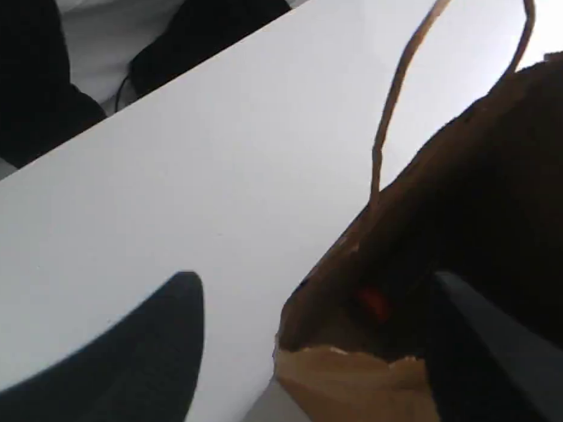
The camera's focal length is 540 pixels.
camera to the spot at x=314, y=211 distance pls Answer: I'd estimate 50.4 cm.
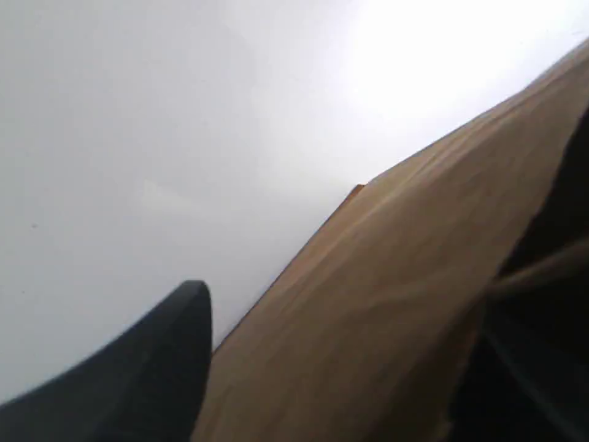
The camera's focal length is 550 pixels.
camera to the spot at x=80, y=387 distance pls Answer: I'd estimate 7.7 cm.
